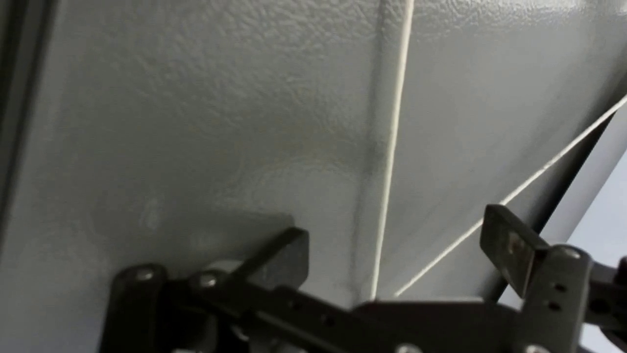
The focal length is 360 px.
1. In this picture, how far from the camera is the point at (372, 297)? Reply in plain English.
19.6 centimeters or so.
2. What is the true 3D distance from the point at (372, 297) to the point at (323, 113)? Reply in plain English.
Roughly 12.0 centimeters in a straight line.
3. The point at (178, 227) — depth? Reply in plain English.
Its depth is about 10.2 centimeters.
